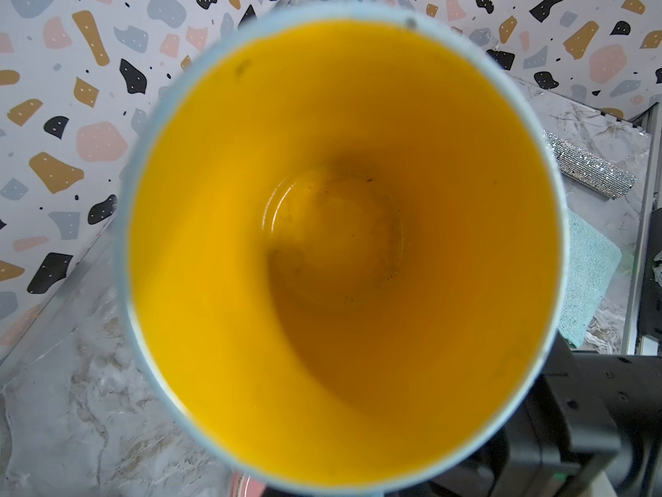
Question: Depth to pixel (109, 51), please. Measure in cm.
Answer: 37.3 cm.

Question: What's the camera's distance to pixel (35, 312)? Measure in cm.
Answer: 40.3 cm.

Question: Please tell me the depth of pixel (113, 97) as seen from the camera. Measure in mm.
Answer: 395 mm.

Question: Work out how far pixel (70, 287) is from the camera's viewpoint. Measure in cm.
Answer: 40.7 cm.

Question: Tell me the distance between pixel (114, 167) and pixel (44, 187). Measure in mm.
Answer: 85 mm.

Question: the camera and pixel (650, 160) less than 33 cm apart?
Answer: No.

